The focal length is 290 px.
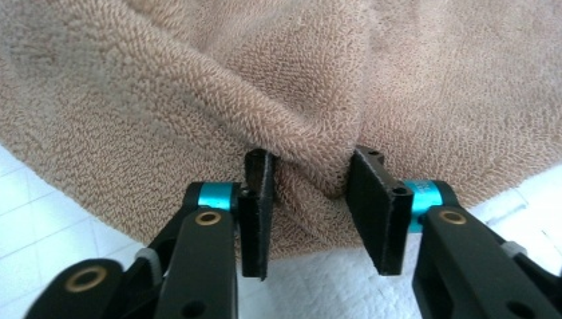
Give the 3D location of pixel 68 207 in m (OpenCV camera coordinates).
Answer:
(-0.093, 0.021, 0.127)

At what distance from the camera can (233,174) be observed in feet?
0.34

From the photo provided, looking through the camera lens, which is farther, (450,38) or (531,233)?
(450,38)

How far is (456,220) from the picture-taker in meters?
0.07

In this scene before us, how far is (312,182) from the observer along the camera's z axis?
9.9cm

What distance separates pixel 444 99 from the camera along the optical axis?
0.12 meters

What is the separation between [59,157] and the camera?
4.03 inches

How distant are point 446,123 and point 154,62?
0.11 meters

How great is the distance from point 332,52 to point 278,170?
0.05m

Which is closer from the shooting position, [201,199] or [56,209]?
[201,199]

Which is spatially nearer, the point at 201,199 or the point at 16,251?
the point at 201,199

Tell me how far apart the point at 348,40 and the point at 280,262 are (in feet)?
0.28

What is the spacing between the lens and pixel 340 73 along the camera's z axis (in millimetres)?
99

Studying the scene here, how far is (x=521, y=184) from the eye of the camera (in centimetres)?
10.8

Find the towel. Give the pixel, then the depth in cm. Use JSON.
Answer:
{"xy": [312, 160], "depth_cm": 9.4}

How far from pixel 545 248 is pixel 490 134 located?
5.0 cm

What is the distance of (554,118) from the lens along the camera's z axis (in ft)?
0.34

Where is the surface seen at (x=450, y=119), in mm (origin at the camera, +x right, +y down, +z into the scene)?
(66, -15, 113)
